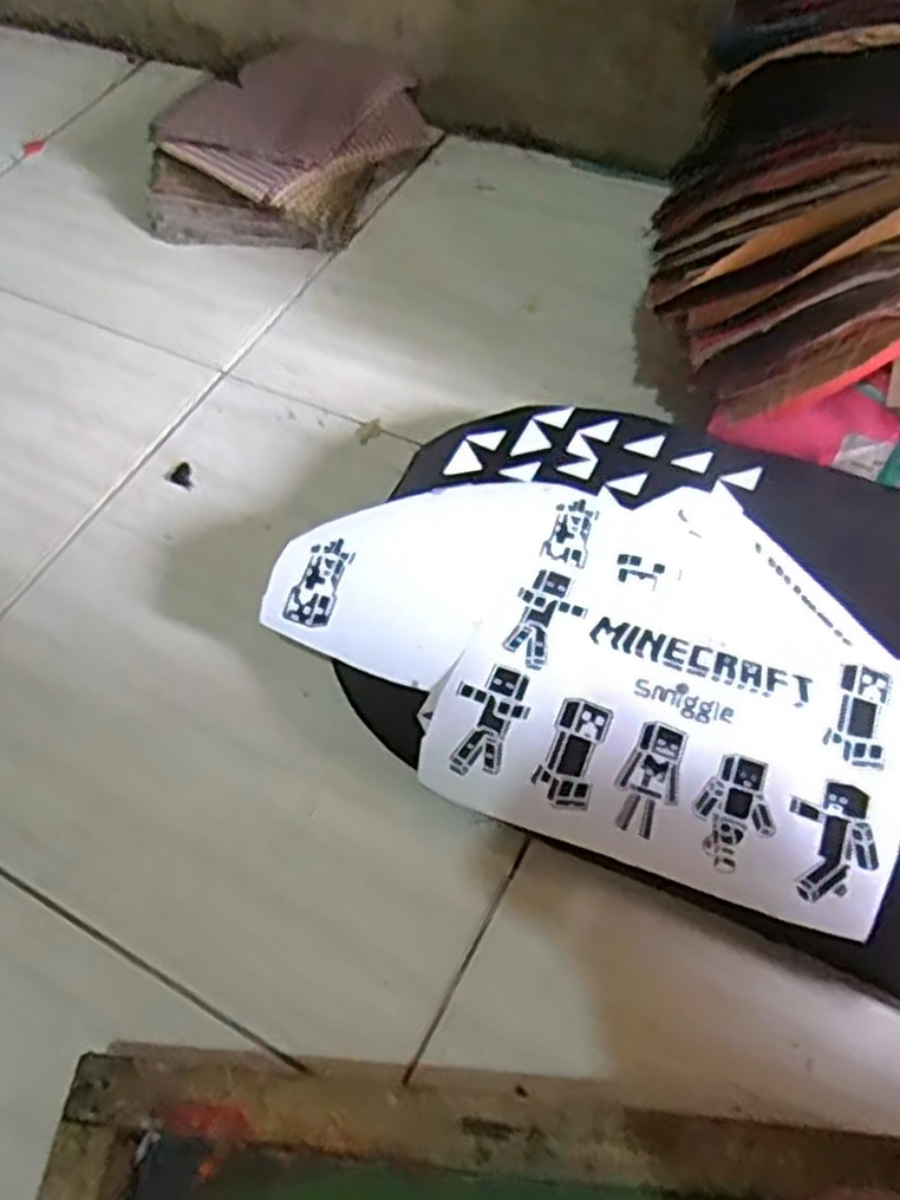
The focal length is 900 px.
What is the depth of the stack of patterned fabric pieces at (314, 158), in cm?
86.2
